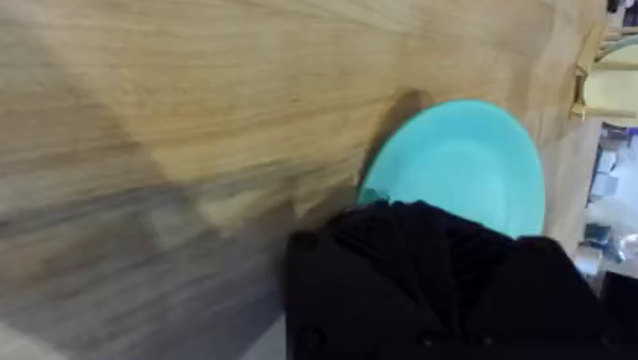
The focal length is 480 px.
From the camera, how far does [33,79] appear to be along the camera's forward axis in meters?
0.085

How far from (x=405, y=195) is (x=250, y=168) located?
90mm

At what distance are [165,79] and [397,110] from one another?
13.0 cm

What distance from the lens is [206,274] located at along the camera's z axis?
0.441 feet

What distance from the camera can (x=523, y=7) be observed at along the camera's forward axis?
0.367 meters

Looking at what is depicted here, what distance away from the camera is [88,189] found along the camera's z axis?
0.323 feet

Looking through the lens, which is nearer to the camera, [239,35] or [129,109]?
[129,109]

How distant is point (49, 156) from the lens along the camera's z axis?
0.090 meters

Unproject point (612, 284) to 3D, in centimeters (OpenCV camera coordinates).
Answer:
(135.7, 48.8, 238.9)

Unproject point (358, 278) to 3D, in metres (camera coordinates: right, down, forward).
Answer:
(0.011, 0.028, 0.139)

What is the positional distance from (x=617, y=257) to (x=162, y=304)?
2.705m

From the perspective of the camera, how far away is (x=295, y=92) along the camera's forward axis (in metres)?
0.154

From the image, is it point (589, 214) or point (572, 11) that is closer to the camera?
point (572, 11)

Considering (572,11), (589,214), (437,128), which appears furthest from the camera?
(589,214)

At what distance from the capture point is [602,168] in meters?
2.316

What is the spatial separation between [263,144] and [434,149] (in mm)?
97

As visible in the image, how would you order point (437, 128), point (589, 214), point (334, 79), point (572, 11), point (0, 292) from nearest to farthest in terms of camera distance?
point (0, 292)
point (334, 79)
point (437, 128)
point (572, 11)
point (589, 214)

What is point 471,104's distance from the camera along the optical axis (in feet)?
0.699

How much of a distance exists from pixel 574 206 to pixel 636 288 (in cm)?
176.3

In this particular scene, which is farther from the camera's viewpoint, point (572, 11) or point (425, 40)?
point (572, 11)

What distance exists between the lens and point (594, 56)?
2.147ft

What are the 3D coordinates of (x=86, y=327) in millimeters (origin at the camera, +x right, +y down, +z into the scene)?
(-52, 33, 104)

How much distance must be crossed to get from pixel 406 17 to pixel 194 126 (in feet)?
0.415
